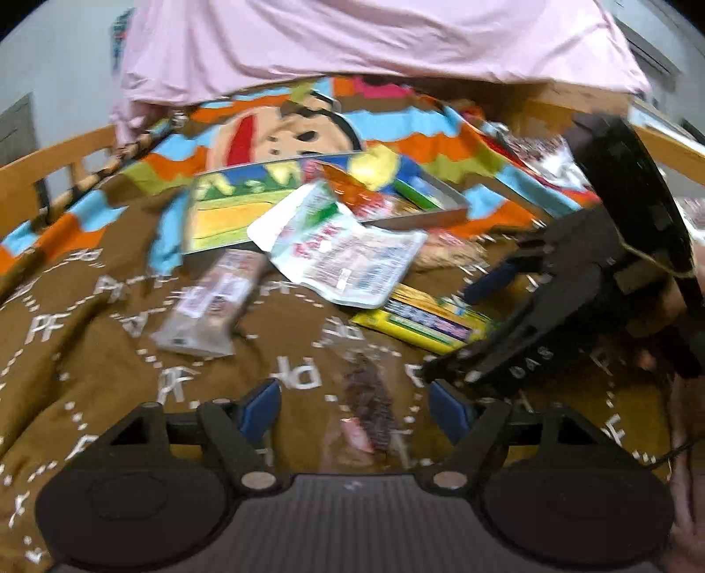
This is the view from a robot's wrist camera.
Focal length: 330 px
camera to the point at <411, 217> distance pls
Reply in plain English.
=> The distance between the lens and the point at <411, 217> is 0.364 m.
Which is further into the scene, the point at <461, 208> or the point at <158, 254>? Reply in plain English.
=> Depth comparison of the point at <461, 208> and the point at <158, 254>: the farther is the point at <461, 208>.
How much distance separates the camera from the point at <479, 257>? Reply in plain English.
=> From the viewpoint of this photo, the point at <479, 257> is 0.325 m away.
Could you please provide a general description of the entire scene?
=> Several packets and an open, shallow box containing more packets rest on a brown patterned cloth with colourful stripes and a cartoon face. A pink cloth hangs across the background, and wooden railings are visible at the sides. The black gripper is in the foreground, and another black gripper-like device extends in from the right.
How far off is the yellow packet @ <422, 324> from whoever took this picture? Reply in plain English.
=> The estimated depth of the yellow packet @ <422, 324> from the camera is 0.245 m.
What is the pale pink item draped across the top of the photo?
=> A piece of cloth
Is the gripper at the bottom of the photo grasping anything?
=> No, its fingers are open and it does not appear to be grasping anything.
